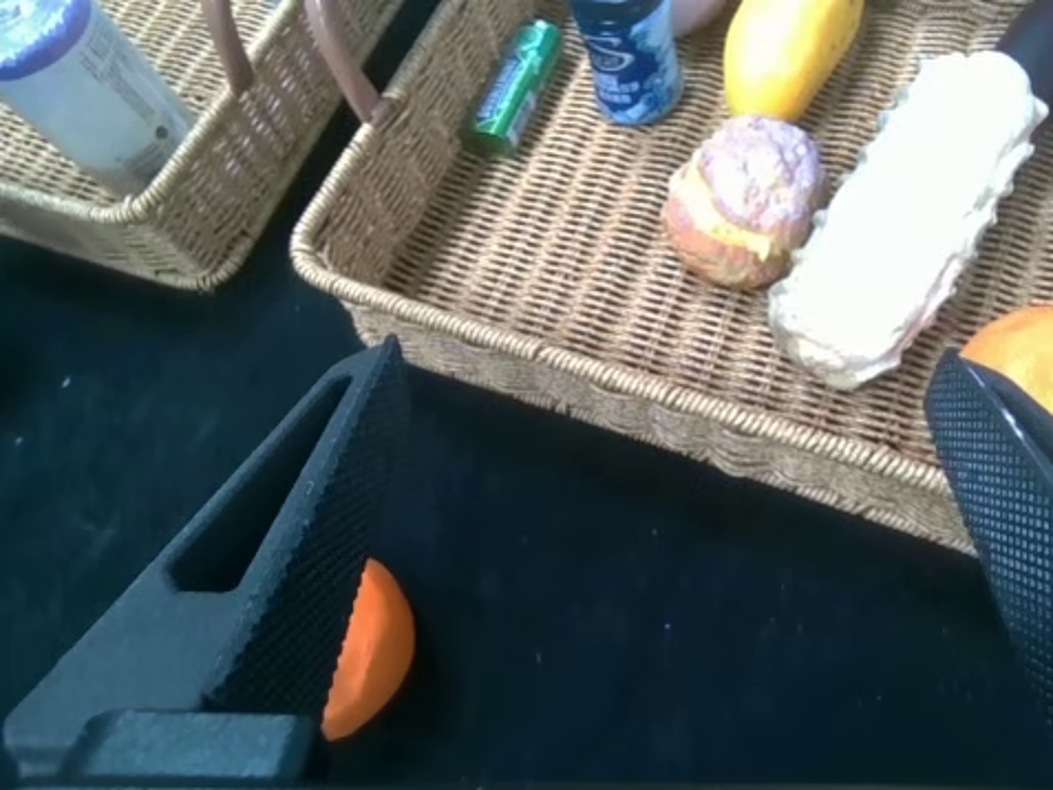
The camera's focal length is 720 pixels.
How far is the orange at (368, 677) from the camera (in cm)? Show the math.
Real size ≈ 5.9 cm
Edge pixels: (353, 734), (396, 583)
Size in the image = √((396 − 353)² + (734 − 583)²) = 157 px
Depth = focal length × real size ÷ size in the image = 720 × 5.9 ÷ 157 = 27.1 cm
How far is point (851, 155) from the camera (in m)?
0.375
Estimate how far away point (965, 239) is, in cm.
29.3
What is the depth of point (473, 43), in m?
0.388
